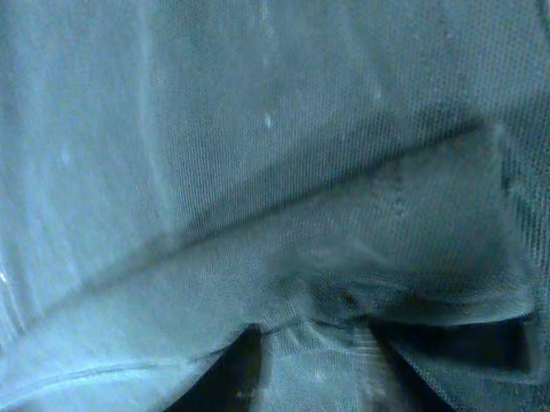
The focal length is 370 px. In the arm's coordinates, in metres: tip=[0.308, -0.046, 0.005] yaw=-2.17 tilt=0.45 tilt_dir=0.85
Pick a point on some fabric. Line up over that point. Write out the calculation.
Fabric: at (287, 175)
Where the gripper would land: (334, 309)
Gap right in the image ≈ -0.015 m
Gap up in the image ≈ 0.038 m
Image right, in the arm's axes = (cos(yaw), sin(yaw)) = (cos(-2.17), sin(-2.17)) = (-0.564, -0.826)
Image up, in the arm's axes = (-sin(yaw), cos(yaw)) = (0.826, -0.564)
Move = gap right · image right + gap up · image up = -0.015 · (-0.564, -0.826) + 0.038 · (0.826, -0.564) = (0.040, -0.009) m
Goal = tip + move = (0.308, -0.046) + (0.040, -0.009) = (0.348, -0.055) m
Distance to move = √(0.040² + (-0.009)²) = 0.041 m
Already lined up (within 0.02 m)? 0.041 ≥ 0.02, so no
